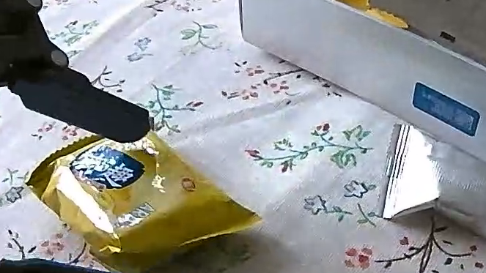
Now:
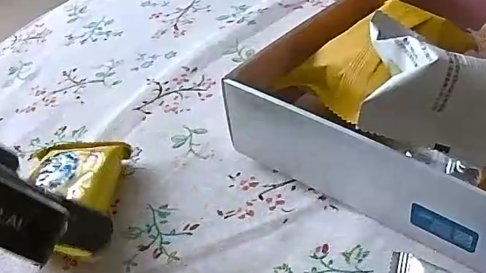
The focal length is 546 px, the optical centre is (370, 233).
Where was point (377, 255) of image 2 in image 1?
[377, 136]
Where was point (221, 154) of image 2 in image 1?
[229, 45]
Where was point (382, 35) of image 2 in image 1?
out of view
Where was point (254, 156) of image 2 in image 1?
[262, 46]
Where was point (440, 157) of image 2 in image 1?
[445, 48]
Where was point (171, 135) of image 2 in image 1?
[180, 29]
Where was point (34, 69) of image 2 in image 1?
out of view
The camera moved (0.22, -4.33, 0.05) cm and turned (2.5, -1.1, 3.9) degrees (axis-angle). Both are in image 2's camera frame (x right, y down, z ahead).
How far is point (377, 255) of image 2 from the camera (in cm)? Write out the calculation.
Same point in image 1: (377, 136)
Lens distortion: small
Corrected for the turn = (377, 136) rotated by (-2.5, 1.1, -3.9) degrees = (382, 160)
Disparity in y = 160 - 255 = -95 px
Pixels from centre = 160 - 233 = -73 px
Depth = (focal length * move down - pixels from centre * move ahead) / disparity = (546 * (-4.33) - (-73) * 0.05) / (-95) = (-2364.18 - (-3.65)) / (-95) = -2360.53 / (-95) = 24.8 cm
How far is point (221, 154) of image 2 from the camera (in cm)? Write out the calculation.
Same point in image 1: (229, 45)
Lens distortion: too large to triangulate
Depth ≈ 29.2 cm
